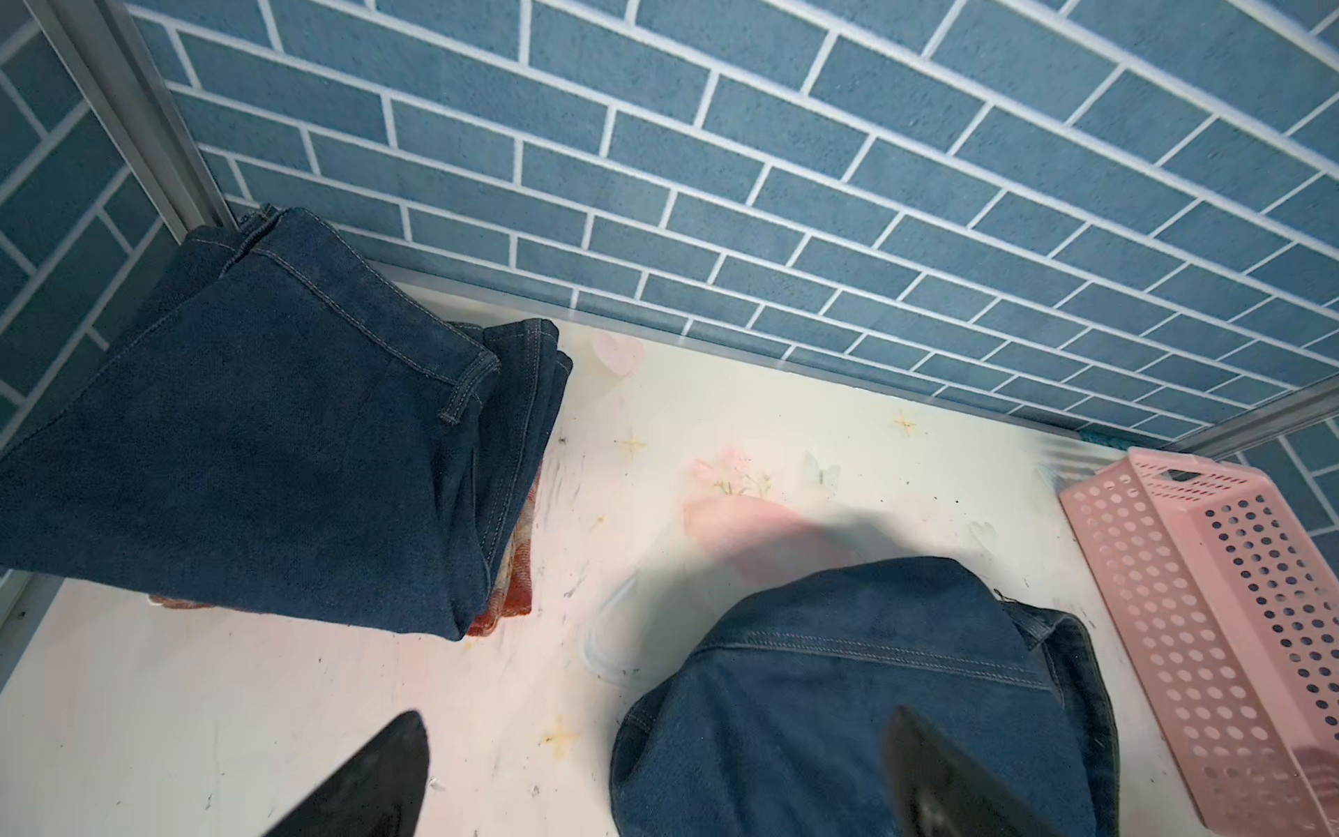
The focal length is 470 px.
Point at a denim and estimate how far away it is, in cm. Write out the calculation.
Pixel: (290, 457)
Edges: (248, 609), (321, 222)
Span in the image = √((321 - 248)² + (609 - 222)²) = 394 px
Actual span ≈ 22.2 cm
Distance = focal length × actual span / span in the image = 470 × 22.2 / 394 = 26.5 cm
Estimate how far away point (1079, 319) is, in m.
0.49
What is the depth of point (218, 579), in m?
0.22
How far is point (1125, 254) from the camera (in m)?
0.42
